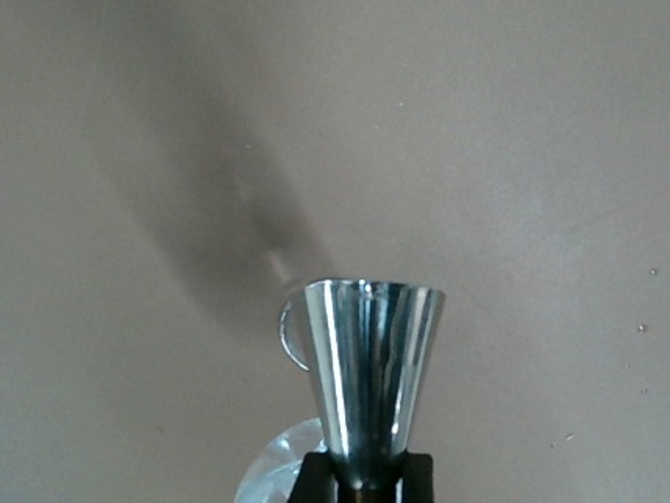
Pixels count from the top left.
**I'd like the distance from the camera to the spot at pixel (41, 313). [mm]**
The spot at pixel (41, 313) sits about 367 millimeters away.

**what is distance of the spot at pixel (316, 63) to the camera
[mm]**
Depth: 299 millimeters.

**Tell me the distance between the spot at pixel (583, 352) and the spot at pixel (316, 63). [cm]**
approx 23.4 centimeters

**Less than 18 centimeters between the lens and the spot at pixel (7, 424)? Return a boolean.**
False

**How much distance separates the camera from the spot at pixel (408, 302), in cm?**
The camera is 14.4 centimeters from the spot at pixel (408, 302).

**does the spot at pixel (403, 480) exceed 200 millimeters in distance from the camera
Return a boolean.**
False

